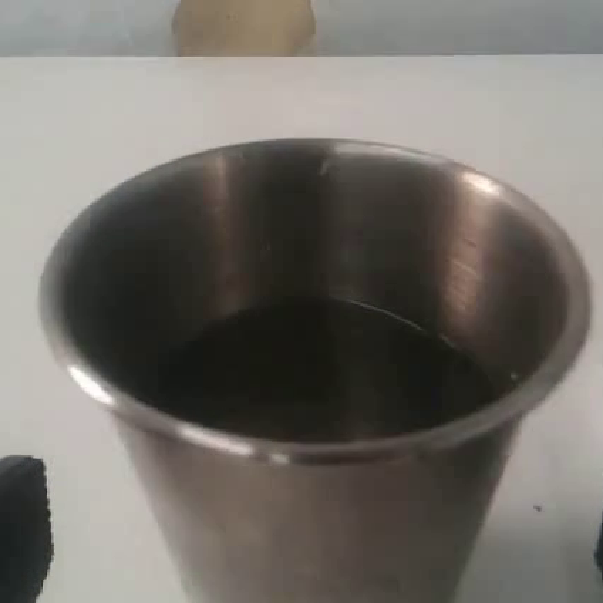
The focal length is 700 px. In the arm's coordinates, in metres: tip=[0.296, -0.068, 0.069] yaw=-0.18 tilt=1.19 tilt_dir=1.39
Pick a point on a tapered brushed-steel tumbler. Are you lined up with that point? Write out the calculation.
Tapered brushed-steel tumbler: pixel (317, 400)
Spot straight below the gripper: below the picture
Offset right in the picture ~ 0.000 m
Offset up in the picture ~ 0.045 m
Picture right, in the arm's axes = (cos(yaw), sin(yaw)) = (cos(-0.18), sin(-0.18)) = (0.984, -0.179)
Picture up, in the arm's axes = (-sin(yaw), cos(yaw)) = (0.179, 0.984)
Move = offset right * picture right + offset up * picture up = 0.000 * (0.984, -0.179) + 0.045 * (0.179, 0.984) = (0.008, 0.044) m
New position = tip + move = (0.296, -0.068) + (0.008, 0.044) = (0.304, -0.024) m
Distance to move = sqrt(0.008**2 + 0.044**2) = 0.045 m
Lined up (within 0.02 m)? 0.045 >= 0.02, so no
